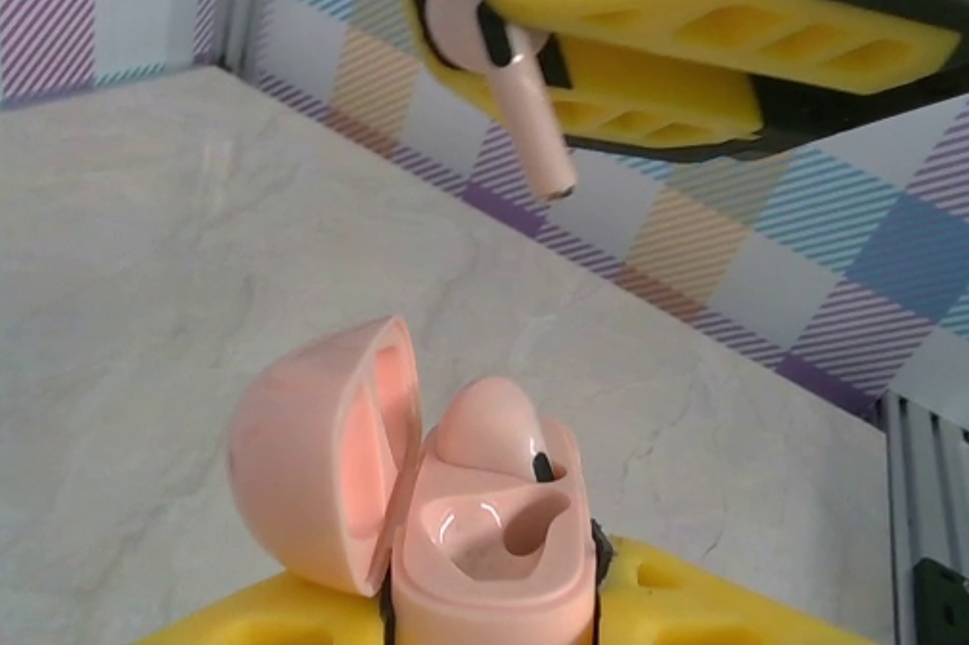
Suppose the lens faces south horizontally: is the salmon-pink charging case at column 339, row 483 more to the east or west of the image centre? east
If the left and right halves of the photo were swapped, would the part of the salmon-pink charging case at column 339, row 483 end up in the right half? yes
